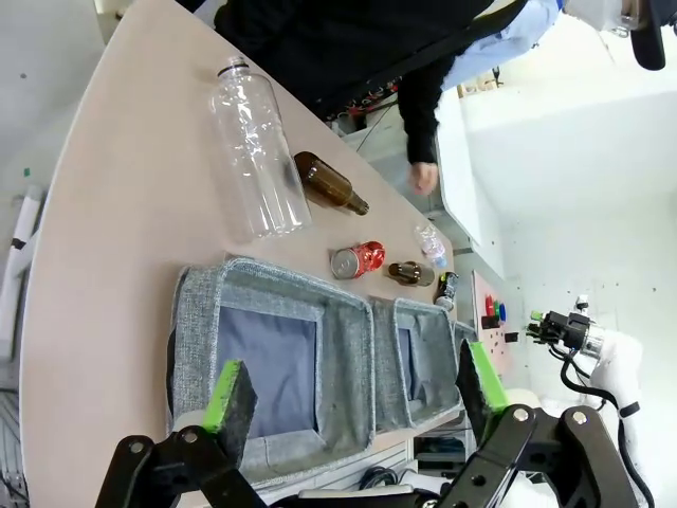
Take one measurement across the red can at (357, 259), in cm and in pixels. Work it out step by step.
True size ~ 4.6 cm
Edge pixels: (354, 246), (362, 274)
Size in pixels = sqrt((362 - 354)**2 + (274 - 246)**2) = 29 px
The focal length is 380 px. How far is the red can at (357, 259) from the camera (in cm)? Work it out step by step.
Distance from the camera = focal length * true size / size in pixels = 380 * 4.6 / 29 = 60.3 cm
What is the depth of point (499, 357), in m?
2.403
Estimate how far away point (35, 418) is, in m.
0.220
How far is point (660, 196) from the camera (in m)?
2.569
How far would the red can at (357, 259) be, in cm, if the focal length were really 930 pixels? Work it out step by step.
Distance from the camera = focal length * true size / size in pixels = 930 * 4.6 / 29 = 147.5 cm
